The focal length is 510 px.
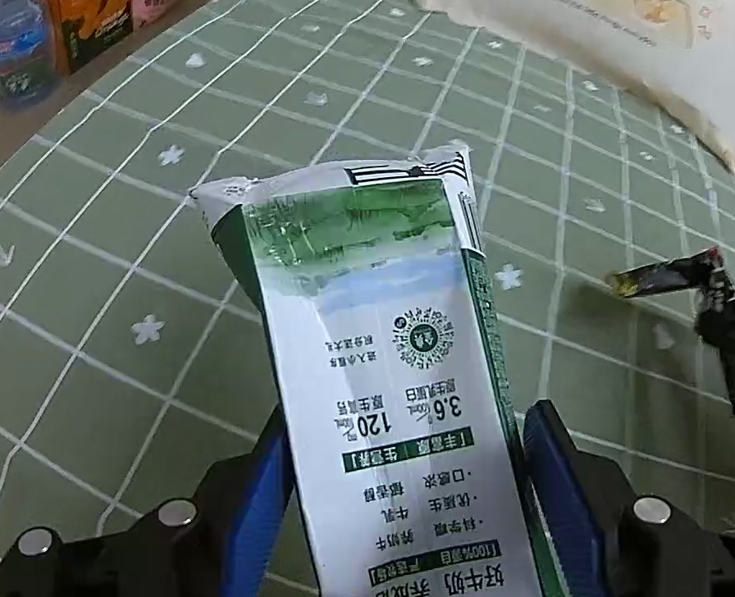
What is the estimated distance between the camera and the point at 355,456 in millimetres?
106

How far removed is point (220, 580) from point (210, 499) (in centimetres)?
1.9

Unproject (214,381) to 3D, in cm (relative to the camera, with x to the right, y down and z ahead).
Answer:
(-6.2, 3.3, 19.5)

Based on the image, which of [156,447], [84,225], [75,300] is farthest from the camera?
[84,225]

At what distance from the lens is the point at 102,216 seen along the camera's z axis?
231mm

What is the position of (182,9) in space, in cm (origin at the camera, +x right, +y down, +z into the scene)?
(-86.4, -129.4, 189.9)

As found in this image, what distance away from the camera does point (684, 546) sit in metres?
0.061

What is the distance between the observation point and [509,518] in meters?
0.102

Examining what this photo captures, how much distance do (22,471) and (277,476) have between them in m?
0.134

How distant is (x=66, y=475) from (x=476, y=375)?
6.20 inches

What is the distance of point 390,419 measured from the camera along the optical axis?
109 mm

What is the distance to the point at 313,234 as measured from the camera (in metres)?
0.121

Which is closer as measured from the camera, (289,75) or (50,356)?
(50,356)

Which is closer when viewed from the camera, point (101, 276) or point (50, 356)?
point (50, 356)

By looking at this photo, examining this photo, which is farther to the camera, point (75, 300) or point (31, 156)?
point (31, 156)

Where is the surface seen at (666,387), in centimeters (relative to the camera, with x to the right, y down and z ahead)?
(15.7, 4.8, 23.0)

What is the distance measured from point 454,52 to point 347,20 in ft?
0.317

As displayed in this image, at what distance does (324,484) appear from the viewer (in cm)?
10.4

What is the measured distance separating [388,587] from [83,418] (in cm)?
14.2

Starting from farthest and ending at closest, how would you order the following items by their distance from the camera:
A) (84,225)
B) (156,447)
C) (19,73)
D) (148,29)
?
(148,29) > (19,73) > (84,225) > (156,447)

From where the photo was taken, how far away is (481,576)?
9.8 cm

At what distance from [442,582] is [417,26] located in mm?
440

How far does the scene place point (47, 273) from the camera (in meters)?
0.207
